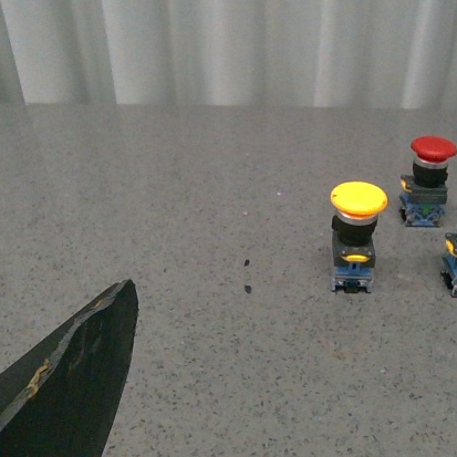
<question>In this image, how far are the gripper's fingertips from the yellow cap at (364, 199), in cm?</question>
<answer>19.9 cm</answer>
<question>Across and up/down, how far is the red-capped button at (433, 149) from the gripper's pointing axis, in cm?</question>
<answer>Right: 12.5 cm; down: 7.9 cm</answer>
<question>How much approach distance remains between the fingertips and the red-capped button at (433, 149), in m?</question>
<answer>0.258 m</answer>
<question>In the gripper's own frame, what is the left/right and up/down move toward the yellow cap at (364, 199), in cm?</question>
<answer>Right: 5.3 cm; down: 7.8 cm</answer>
